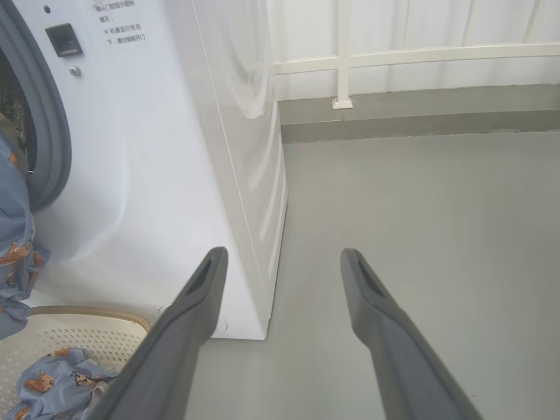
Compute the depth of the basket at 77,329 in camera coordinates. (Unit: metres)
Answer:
About 0.437m from the camera.
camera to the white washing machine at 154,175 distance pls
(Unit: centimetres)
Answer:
26.4cm from the camera.
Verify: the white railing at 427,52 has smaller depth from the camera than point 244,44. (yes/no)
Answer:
No
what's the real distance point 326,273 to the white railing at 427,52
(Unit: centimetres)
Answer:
81.8cm or so.
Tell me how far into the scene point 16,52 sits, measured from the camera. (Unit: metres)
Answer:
Close to 0.227m.
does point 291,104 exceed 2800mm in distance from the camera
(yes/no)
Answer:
No
